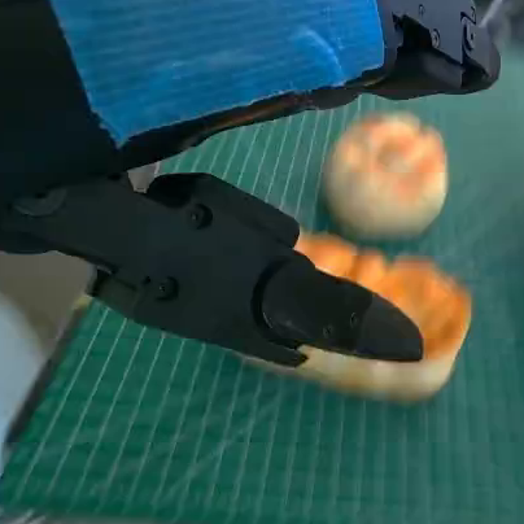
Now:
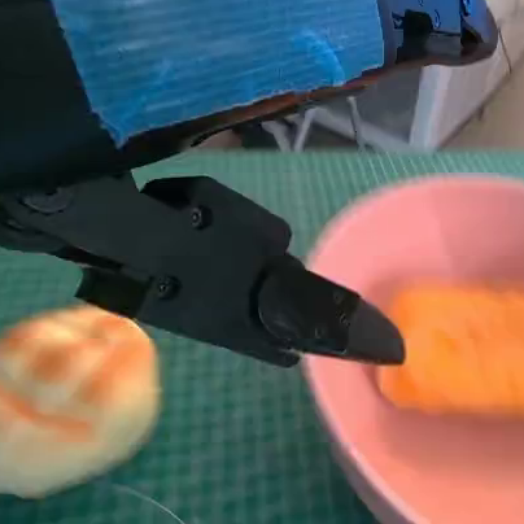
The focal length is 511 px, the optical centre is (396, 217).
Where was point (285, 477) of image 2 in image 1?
[515, 245]
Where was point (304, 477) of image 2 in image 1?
out of view
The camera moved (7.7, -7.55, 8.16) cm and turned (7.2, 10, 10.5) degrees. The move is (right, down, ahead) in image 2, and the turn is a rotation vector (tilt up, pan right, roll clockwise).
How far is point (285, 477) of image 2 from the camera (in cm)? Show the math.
In image 1: (515, 245)
Lens distortion: small
Corrected for the turn = (515, 245) rotated by (-7.2, -10, -10.5) degrees = (434, 294)
Parallax in y = 294 - 477 = -183 px
Pixels from centre = 294 - 217 = 77 px
Depth = (focal length * move down - pixels from centre * move ahead) / parallax = (511 * (-7.55) - 77 * 8.16) / (-183) = (-3858.05 - 628.32) / (-183) = -4486.37 / (-183) = 24.5 cm
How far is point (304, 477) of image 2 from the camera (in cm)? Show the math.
In image 1: out of view, so can't triangulate
Depth: about 24.4 cm
